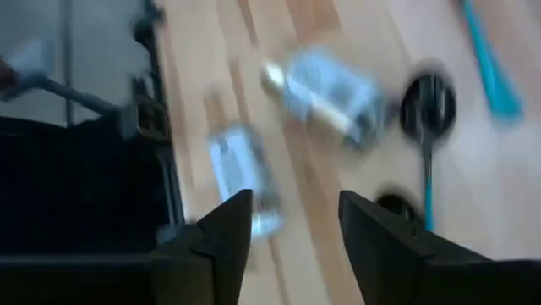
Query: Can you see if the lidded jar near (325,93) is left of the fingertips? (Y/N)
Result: N
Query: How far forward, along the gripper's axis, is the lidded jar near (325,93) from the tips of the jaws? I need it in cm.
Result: about 12.3 centimeters
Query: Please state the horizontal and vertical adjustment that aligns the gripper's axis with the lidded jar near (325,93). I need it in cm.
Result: 3.3 centimeters to the right, then 2.4 centimeters up
